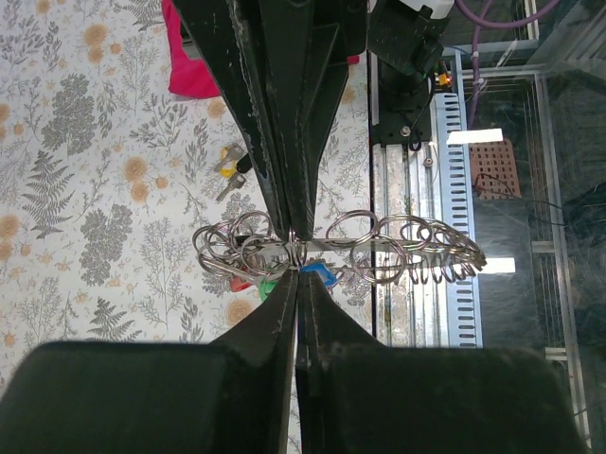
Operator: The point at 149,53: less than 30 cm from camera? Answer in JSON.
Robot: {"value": false}
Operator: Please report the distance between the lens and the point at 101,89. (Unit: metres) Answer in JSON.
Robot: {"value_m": 0.623}
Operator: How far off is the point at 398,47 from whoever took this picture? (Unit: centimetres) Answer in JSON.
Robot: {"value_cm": 41.3}
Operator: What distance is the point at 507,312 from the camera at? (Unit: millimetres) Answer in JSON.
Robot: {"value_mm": 455}
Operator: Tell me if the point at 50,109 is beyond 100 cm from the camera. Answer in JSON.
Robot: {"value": false}
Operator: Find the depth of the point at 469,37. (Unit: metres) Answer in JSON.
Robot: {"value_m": 0.533}
